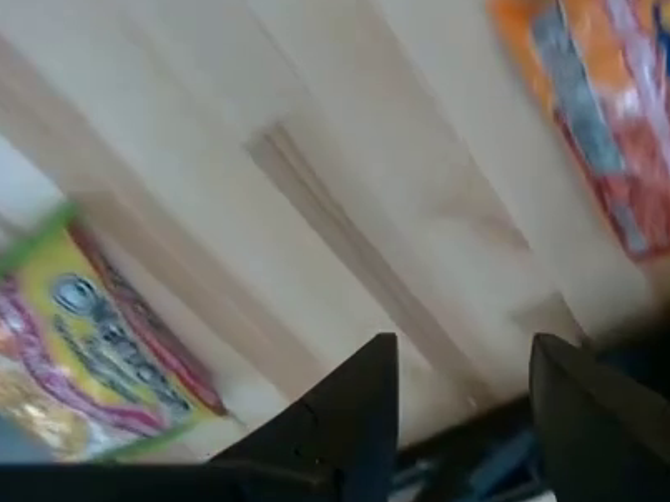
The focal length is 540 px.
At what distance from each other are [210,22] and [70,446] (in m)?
0.266

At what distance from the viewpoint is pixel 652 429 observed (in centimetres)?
6.0

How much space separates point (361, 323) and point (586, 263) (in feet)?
0.434

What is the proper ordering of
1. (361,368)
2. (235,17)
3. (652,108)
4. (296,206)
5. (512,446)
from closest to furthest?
(361,368), (652,108), (235,17), (296,206), (512,446)

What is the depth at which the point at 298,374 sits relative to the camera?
1.137 feet

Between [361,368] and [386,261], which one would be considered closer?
[361,368]

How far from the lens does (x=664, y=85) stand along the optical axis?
0.178 m

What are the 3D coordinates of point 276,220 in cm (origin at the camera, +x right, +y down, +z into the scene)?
(-2.9, -1.6, 28.6)

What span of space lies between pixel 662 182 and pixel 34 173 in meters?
0.291

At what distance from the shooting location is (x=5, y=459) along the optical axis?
409 millimetres

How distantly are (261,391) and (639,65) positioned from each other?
0.285 metres

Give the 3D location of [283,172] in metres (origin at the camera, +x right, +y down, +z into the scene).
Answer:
(-0.024, -0.038, 0.271)

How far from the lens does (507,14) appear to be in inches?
8.04

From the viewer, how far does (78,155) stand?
0.917 feet

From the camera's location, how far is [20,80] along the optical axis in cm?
26.2

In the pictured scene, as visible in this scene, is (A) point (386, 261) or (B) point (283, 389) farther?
(B) point (283, 389)

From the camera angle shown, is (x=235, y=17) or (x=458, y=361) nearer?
(x=235, y=17)

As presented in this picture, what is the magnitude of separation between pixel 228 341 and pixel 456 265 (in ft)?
0.480

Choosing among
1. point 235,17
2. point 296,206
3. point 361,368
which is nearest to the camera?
point 361,368

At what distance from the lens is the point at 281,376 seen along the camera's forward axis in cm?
34.9

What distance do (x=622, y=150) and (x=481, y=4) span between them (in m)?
0.084

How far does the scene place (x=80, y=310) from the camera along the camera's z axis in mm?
295

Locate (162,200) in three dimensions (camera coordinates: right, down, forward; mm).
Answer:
(-86, -25, 288)
